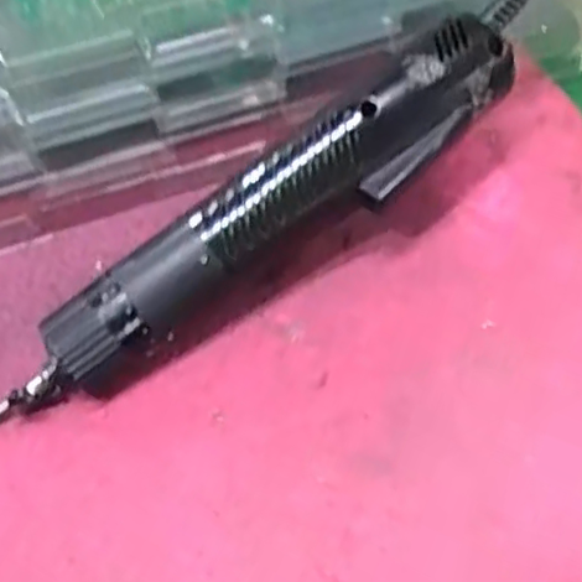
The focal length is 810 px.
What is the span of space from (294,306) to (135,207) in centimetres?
8.3

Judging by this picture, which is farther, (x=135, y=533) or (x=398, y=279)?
(x=398, y=279)

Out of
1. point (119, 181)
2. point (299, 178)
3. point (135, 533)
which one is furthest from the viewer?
point (119, 181)

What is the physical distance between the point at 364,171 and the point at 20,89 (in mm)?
125

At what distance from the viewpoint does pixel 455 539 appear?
0.25 m

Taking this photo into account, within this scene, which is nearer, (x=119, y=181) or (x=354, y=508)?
(x=354, y=508)

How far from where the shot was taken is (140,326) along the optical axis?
279mm

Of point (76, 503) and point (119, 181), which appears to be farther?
point (119, 181)

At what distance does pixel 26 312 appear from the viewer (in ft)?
1.03

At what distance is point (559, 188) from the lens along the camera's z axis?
324 millimetres

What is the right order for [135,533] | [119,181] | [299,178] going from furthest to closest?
[119,181], [299,178], [135,533]

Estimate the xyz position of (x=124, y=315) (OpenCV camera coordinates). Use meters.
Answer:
(-0.056, 0.008, 0.276)

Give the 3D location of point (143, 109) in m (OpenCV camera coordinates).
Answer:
(-0.056, -0.069, 0.312)

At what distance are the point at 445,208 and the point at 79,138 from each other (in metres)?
0.14

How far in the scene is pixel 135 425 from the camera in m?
0.28

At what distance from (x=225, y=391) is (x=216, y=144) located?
106mm

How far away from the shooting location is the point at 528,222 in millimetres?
316

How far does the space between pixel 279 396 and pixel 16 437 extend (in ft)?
0.30

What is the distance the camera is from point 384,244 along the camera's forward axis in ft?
1.04

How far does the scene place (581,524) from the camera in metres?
0.25

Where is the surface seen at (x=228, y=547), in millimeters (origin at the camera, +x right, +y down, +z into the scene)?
(-19, 79, 253)

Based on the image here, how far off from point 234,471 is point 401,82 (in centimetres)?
14.8

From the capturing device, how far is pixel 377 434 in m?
0.27
